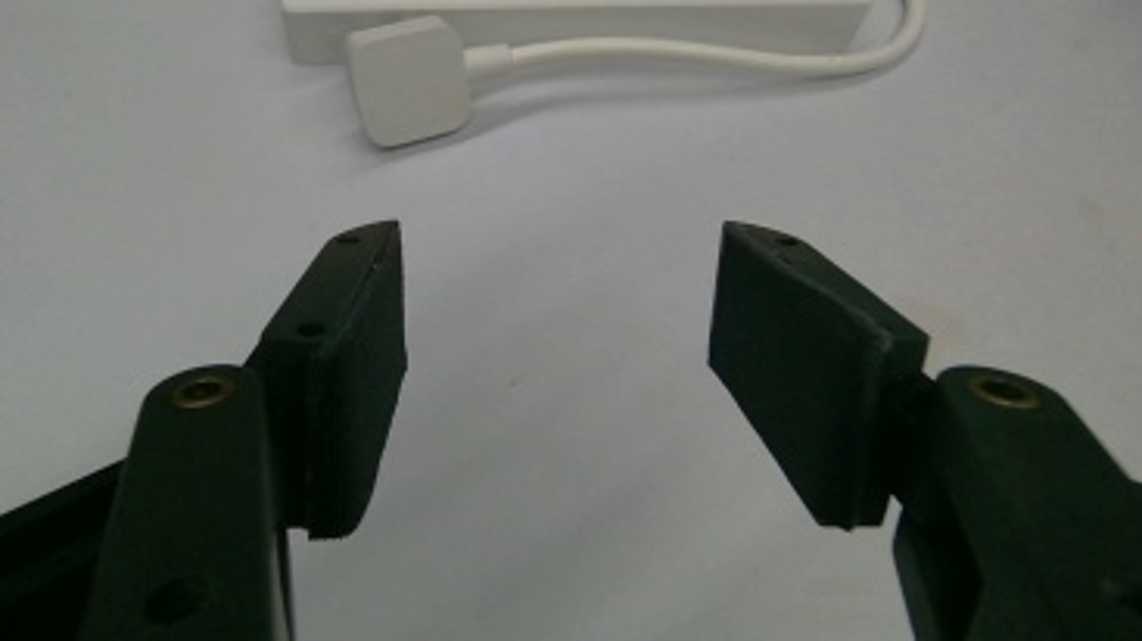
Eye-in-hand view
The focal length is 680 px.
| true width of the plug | 4 centimeters |
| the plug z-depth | 21 centimeters |
